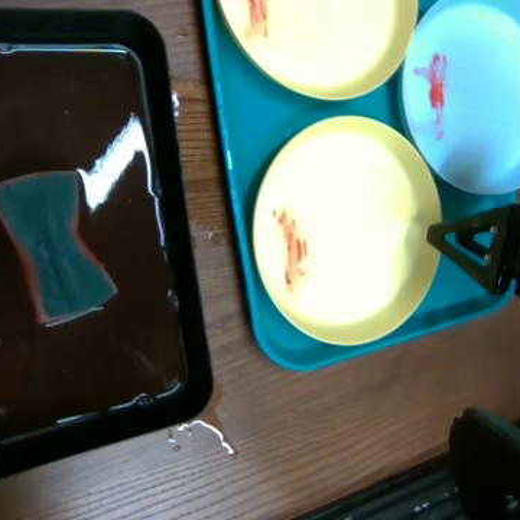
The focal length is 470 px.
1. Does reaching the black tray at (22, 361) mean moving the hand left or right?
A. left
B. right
A
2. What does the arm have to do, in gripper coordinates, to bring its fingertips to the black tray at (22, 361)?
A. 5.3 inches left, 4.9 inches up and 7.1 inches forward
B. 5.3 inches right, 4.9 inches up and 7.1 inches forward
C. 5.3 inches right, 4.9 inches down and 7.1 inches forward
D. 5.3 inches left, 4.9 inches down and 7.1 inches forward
D
